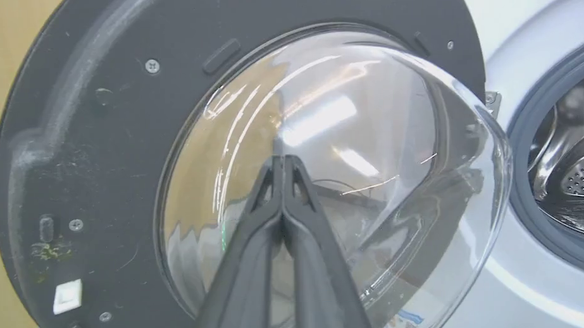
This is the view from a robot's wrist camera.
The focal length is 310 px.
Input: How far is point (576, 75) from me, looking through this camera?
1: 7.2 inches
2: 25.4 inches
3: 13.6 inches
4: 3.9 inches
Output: 3
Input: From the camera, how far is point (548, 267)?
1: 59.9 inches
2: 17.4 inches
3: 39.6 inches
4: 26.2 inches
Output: 2
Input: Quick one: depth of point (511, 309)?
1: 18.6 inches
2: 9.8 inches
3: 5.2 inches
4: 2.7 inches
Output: 1
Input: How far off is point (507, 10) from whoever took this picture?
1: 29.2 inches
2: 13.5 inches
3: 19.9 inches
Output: 2
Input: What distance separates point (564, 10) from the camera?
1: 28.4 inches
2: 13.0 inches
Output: 2
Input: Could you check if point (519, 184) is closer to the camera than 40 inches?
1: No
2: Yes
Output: 2
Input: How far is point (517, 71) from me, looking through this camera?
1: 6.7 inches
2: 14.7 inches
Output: 2
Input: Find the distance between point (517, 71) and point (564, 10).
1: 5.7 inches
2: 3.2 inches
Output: 2
